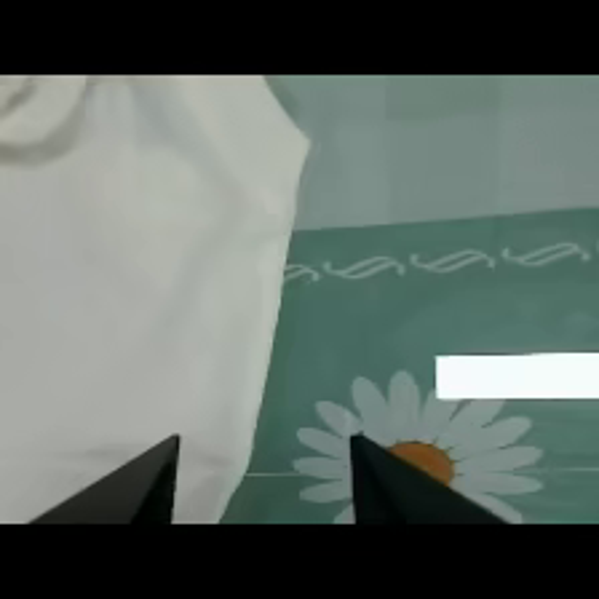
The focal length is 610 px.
Compared with the spot at (x=557, y=191), is the spot at (x=319, y=322) closer to the camera? (Y/N)
=> N
Camera-to-spot at (x=159, y=196) range, in cm?
=> 26.9
Is the spot at (x=359, y=359) in excess of 10 cm from the lens? (Y/N)
=> Y
How far away does the spot at (x=445, y=239) sit from the point where this was shot, in cm?
=> 26.8
So how far away from us is the spot at (x=164, y=233) in this picture, in cm?
=> 27.8
Quick one: depth of the spot at (x=284, y=260), in cm?
=> 28.0
